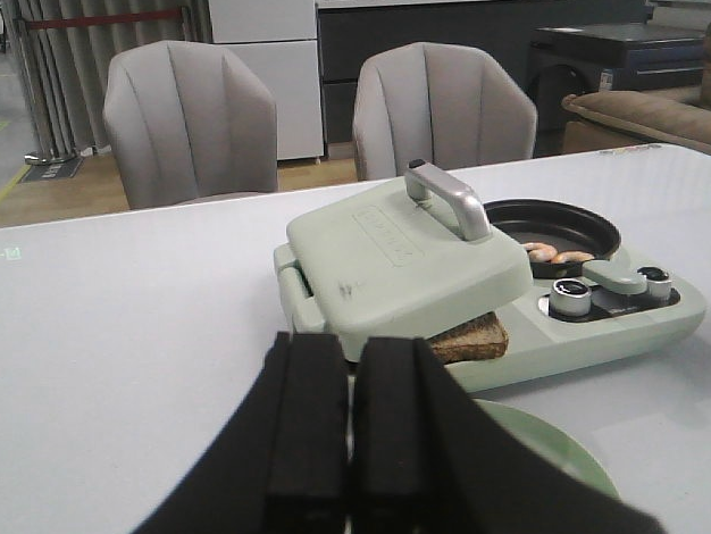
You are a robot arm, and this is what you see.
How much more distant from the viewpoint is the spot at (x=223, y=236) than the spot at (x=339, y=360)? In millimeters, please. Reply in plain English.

It's 693 millimeters deeper.

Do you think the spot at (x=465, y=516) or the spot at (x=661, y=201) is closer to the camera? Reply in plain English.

The spot at (x=465, y=516) is in front.

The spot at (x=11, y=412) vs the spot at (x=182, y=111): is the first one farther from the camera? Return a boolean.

False

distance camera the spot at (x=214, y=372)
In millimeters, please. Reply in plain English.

It's about 532 millimeters away.

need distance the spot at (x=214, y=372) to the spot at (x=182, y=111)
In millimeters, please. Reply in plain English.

My estimate is 1353 millimeters.

